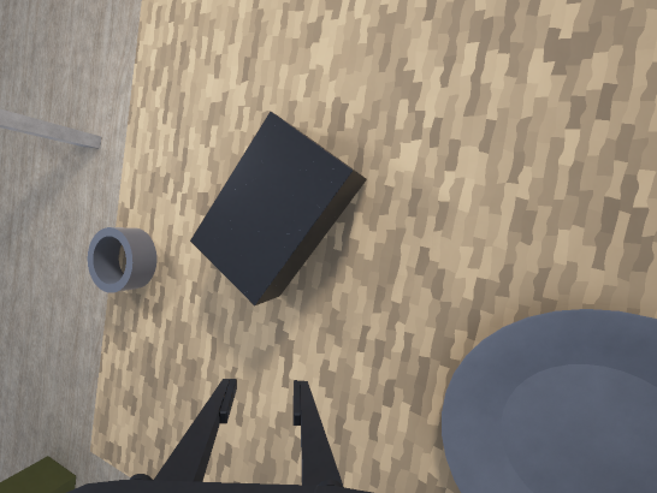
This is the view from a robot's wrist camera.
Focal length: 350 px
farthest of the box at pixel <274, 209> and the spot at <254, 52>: the spot at <254, 52>
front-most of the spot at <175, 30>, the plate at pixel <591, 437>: the plate at pixel <591, 437>
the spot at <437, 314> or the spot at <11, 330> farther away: the spot at <11, 330>
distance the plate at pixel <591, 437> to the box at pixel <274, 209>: 38 cm
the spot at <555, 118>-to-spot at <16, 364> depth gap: 136 cm
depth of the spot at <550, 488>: 38 cm
